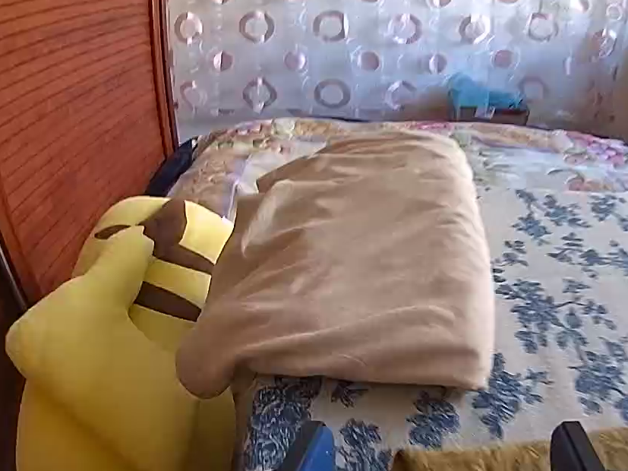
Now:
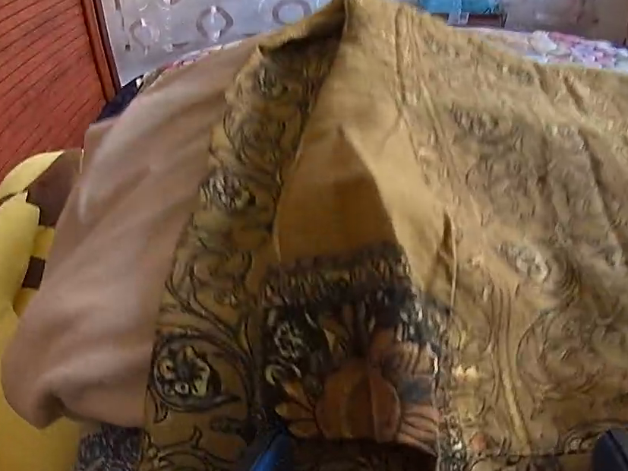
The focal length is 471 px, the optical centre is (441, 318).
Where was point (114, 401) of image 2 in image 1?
[303, 360]
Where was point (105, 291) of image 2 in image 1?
[287, 302]
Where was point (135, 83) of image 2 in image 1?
[191, 143]
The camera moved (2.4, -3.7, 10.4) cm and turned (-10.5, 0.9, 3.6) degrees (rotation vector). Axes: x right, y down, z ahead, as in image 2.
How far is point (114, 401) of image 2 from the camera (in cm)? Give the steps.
Match in image 1: (303, 360)
Lens distortion: too large to triangulate
Depth ≈ 10.8 cm
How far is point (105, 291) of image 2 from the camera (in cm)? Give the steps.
Match in image 1: (287, 302)
Lens distortion: too large to triangulate
Depth ≈ 12.4 cm
